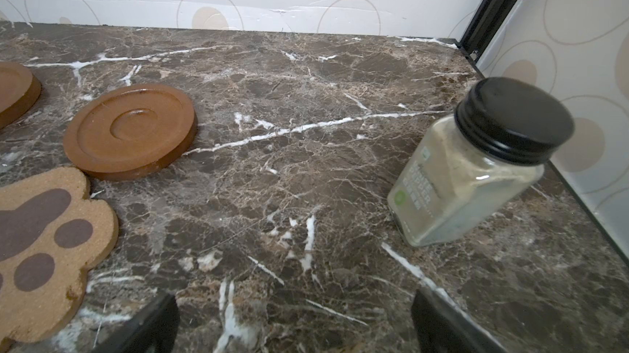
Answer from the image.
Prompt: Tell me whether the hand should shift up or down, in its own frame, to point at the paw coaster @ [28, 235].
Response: Down

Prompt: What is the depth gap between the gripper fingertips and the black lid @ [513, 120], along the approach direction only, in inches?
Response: 1.5 inches

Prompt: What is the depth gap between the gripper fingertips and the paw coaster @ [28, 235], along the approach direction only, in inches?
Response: 2.6 inches

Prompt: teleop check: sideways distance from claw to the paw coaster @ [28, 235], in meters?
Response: Left by 0.178 meters

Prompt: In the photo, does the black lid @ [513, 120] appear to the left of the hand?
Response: Nope

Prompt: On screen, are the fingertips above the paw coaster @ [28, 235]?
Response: Nope

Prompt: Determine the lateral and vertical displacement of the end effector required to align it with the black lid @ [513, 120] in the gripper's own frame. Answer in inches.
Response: Right by 3.7 inches, up by 2.2 inches

